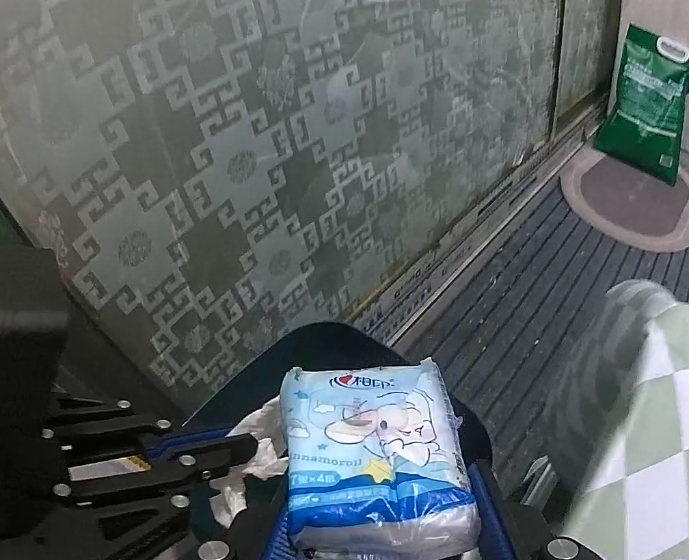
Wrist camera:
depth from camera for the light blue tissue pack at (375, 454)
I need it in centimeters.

10.4 cm

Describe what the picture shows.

A gripper holds a light blue package with a cartoon character on it over a dark bin, beside a patterned panel, with a green bag on a mat in the background and a green-and-white checked cloth on the right.

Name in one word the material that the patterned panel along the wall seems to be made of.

Glass

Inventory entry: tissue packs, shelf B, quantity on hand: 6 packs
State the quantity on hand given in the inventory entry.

The quantity on hand is 6 packs.

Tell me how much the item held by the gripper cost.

The photo doesn't show what it cost, so I can't tell.

